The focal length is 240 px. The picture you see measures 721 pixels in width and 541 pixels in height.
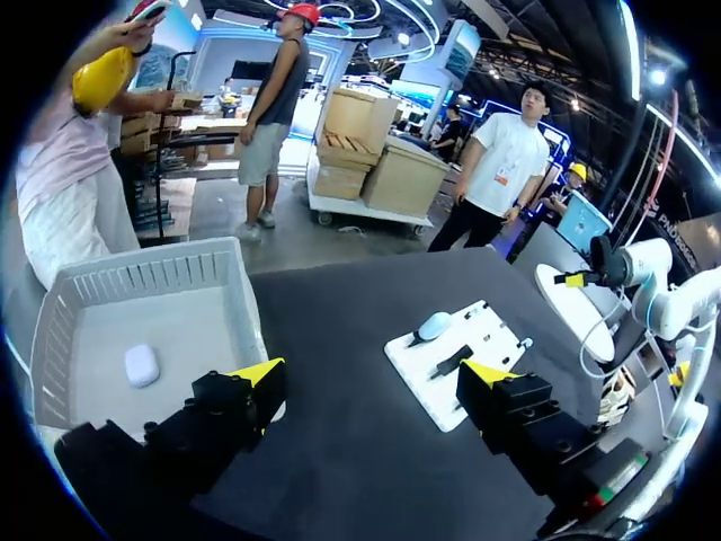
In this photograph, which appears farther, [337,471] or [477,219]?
[477,219]

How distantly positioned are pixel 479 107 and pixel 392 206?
5.630 m

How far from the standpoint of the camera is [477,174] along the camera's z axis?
3.555ft

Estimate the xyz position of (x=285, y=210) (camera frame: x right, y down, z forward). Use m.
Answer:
(-0.723, -0.554, 1.858)

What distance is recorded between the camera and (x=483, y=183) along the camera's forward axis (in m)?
1.075

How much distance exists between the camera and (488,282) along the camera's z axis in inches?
23.25

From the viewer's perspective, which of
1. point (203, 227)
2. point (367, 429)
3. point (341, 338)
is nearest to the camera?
point (367, 429)

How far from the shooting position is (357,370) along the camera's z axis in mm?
281

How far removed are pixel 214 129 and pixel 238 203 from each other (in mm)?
1028

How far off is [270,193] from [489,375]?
1.767 m

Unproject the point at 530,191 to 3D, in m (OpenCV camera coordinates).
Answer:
(0.903, -0.483, 1.068)

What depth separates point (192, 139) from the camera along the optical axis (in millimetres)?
1146

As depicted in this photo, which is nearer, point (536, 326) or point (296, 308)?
point (296, 308)

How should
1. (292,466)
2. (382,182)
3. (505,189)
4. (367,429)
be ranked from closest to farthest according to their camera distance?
1. (292,466)
2. (367,429)
3. (505,189)
4. (382,182)

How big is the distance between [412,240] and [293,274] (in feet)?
6.261

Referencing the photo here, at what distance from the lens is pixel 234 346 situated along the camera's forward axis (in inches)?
9.64

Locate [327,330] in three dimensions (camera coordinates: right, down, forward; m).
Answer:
(-0.060, 0.074, 0.313)

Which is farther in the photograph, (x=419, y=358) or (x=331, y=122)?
(x=331, y=122)

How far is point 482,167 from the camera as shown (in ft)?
3.434

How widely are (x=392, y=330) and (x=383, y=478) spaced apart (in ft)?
0.710

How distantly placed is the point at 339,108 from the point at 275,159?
0.984 metres

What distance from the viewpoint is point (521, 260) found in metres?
1.399

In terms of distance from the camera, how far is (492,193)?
108.0cm
